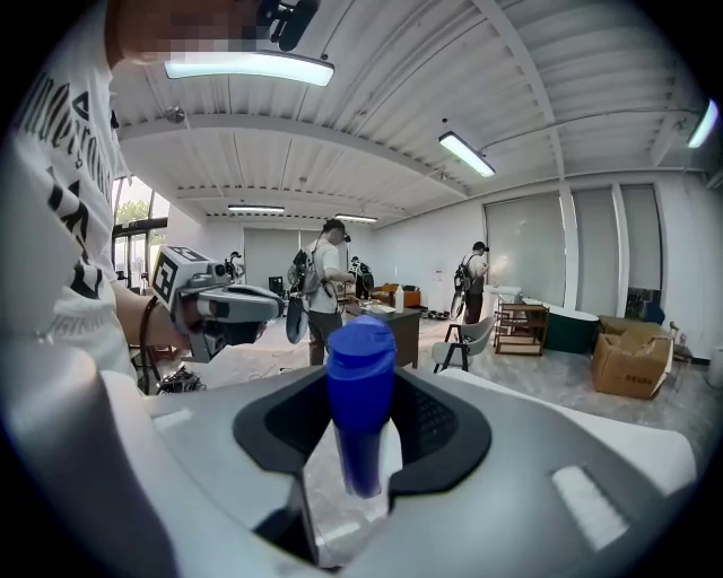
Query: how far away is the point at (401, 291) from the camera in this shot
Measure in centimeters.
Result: The point at (401, 291) sits about 168.3 centimeters away.
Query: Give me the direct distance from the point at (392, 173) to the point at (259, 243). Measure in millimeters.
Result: 3869 millimeters
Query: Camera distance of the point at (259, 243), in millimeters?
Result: 4272 millimeters or so.
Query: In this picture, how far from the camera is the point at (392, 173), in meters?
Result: Approximately 2.791 meters.
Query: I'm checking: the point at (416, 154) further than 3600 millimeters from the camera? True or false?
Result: False
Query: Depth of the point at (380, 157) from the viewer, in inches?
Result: Around 78.1 inches.
